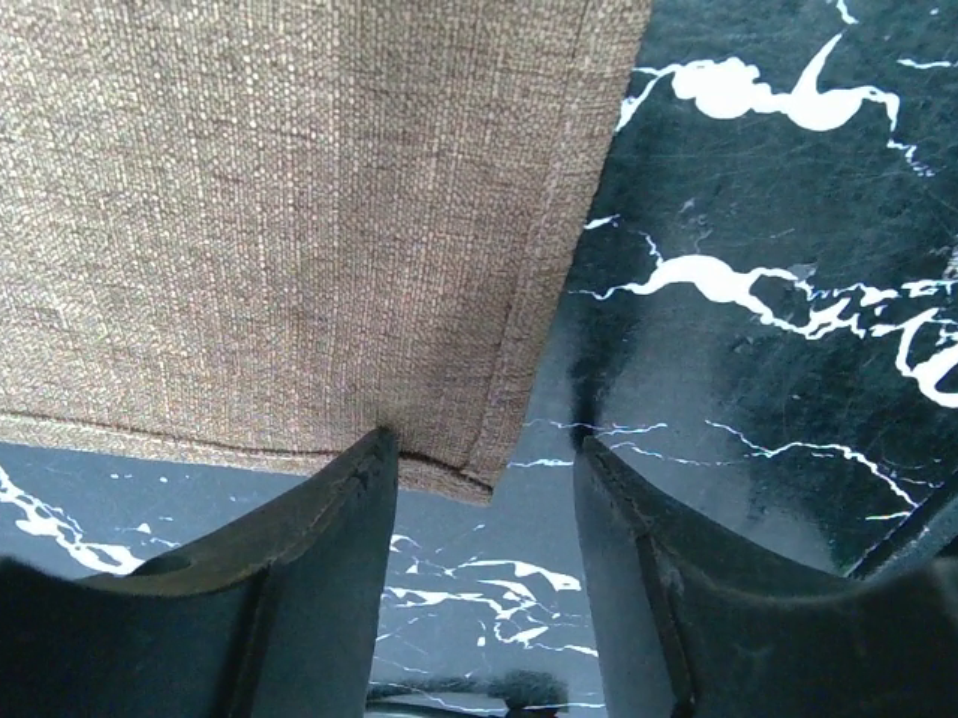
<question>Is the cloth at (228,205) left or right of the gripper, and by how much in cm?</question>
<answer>left 4.4 cm</answer>
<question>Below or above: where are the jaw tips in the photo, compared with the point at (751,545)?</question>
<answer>above</answer>
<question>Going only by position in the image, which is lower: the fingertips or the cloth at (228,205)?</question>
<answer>the fingertips</answer>
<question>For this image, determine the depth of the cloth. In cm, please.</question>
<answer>11.3 cm</answer>
